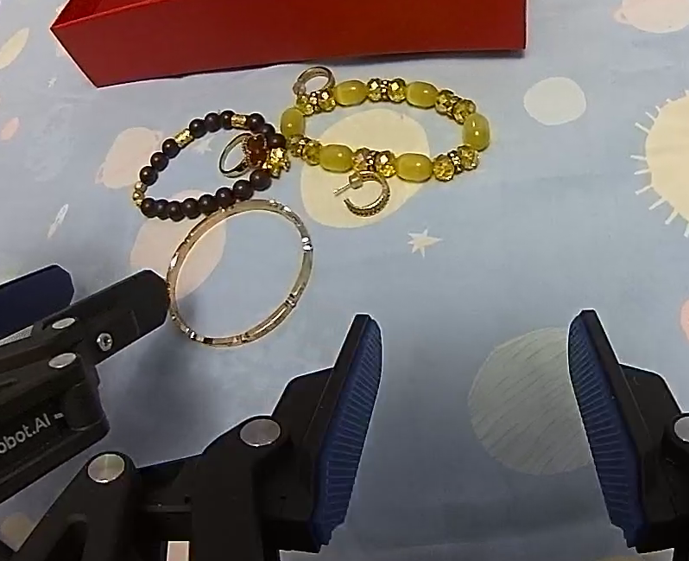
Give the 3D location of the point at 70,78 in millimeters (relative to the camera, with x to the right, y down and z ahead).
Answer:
(-187, -119, 301)

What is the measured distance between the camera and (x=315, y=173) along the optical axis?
0.692 ft

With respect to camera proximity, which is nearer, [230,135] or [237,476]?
[237,476]

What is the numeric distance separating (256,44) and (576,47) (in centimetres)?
14.2

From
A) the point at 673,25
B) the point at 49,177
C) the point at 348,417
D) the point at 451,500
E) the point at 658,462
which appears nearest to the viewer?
the point at 658,462

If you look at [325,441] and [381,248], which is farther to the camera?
[381,248]

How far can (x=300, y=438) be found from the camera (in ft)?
0.290

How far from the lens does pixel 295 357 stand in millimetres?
184

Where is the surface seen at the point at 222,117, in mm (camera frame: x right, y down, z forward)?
(-57, -70, 229)

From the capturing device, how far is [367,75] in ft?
0.728

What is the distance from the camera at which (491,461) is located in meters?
0.152

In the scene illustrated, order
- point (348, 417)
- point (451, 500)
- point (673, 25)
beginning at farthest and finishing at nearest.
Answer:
point (673, 25)
point (451, 500)
point (348, 417)

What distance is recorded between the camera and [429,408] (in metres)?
0.164

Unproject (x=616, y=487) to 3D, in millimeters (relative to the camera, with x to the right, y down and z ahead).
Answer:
(43, 36, 76)

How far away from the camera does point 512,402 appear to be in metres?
0.156

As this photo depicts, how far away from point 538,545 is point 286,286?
0.398 ft

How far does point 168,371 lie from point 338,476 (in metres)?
0.129

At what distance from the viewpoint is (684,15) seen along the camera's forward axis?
7.13 inches

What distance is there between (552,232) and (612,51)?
0.296 feet

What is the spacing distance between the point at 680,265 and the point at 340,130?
0.142 m

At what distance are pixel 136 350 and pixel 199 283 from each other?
39 millimetres

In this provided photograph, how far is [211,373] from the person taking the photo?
0.629ft

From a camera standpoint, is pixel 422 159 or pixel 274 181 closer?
pixel 422 159
